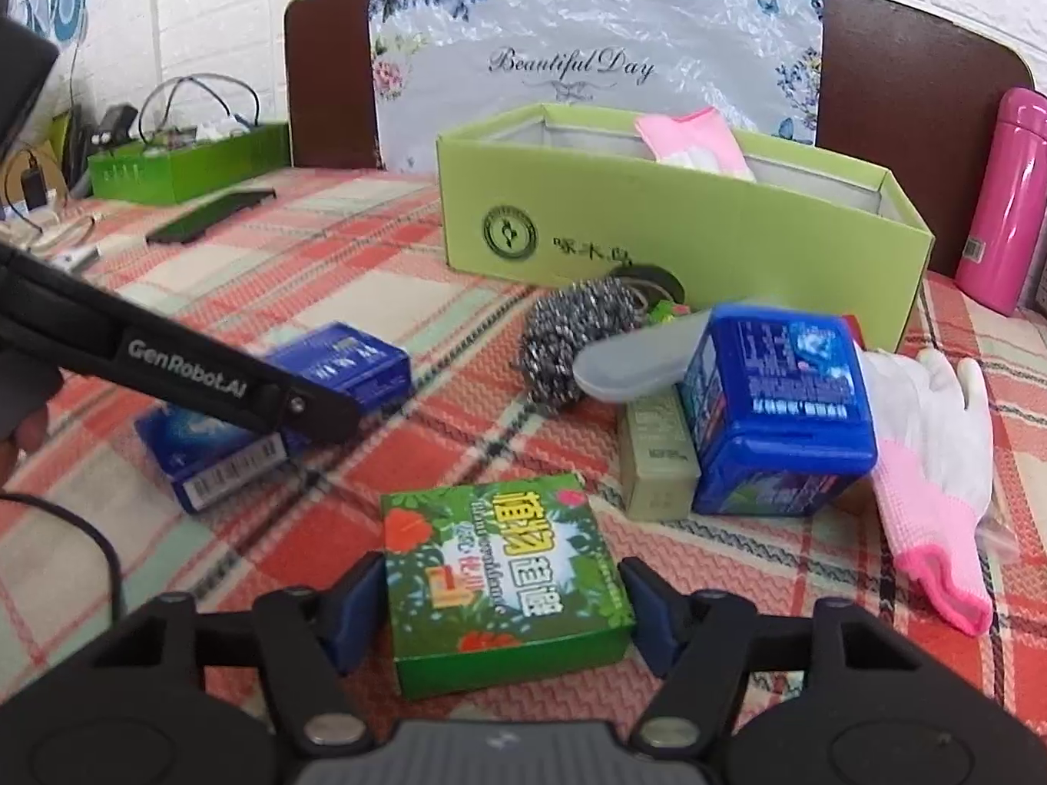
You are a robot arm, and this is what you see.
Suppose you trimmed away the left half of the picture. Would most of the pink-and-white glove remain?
Yes.
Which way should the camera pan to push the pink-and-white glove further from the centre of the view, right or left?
Left.
